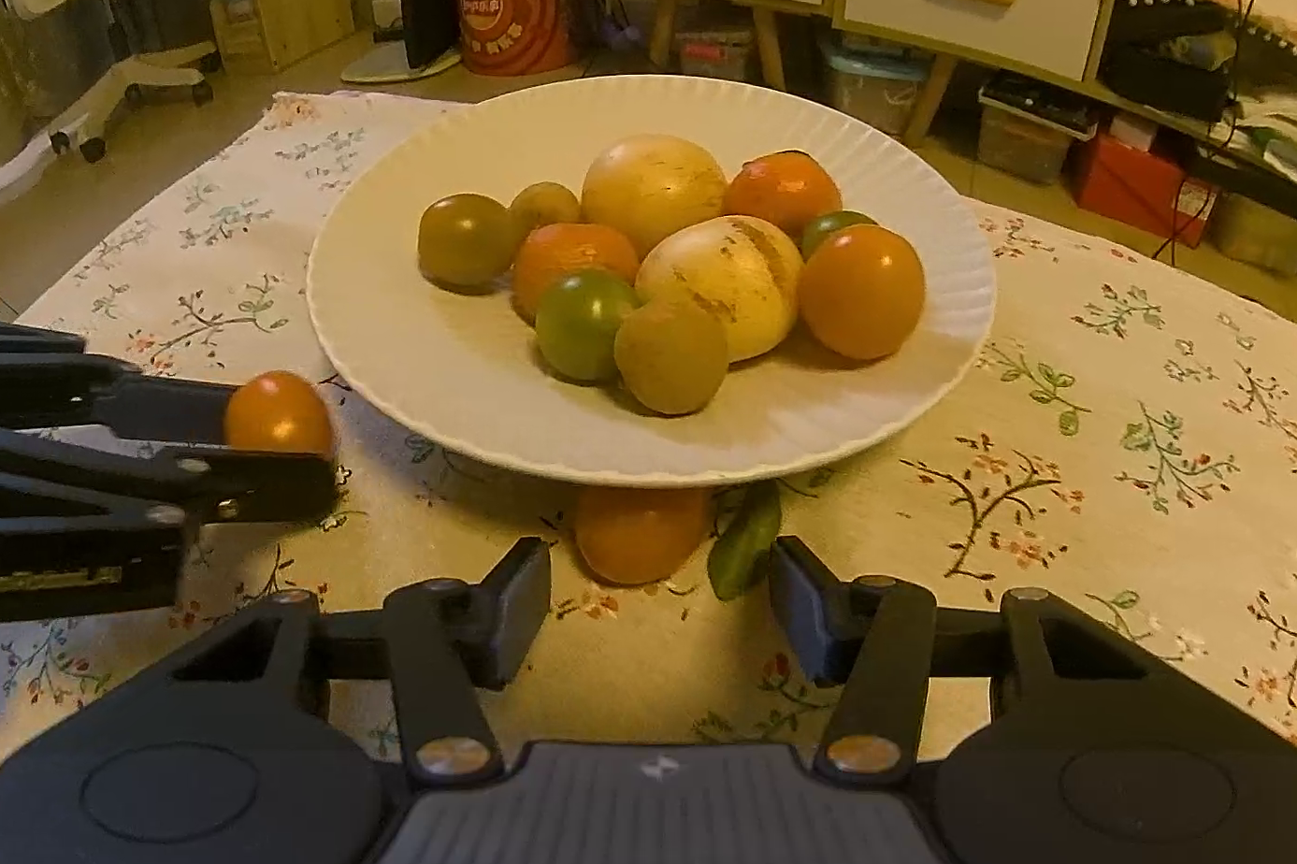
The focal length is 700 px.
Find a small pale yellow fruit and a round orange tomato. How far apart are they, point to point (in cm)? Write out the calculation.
Small pale yellow fruit: pixel (738, 268), depth ≈ 17.3 cm
Round orange tomato: pixel (862, 285), depth ≈ 16.4 cm
Offset across the image ≈ 3.0 cm
Depth offset = 17.3 − 16.4 = 0.9 cm
Total distance = √(offset across the image² + depth offset²) = √(3.0² + 0.9²) = 3.1 cm
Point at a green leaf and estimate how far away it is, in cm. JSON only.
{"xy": [738, 559], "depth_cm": 16.5}
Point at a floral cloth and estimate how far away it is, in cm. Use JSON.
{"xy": [1154, 450], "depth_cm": 18.2}
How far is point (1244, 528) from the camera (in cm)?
15.8
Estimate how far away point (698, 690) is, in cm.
14.5
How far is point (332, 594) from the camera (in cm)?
16.1
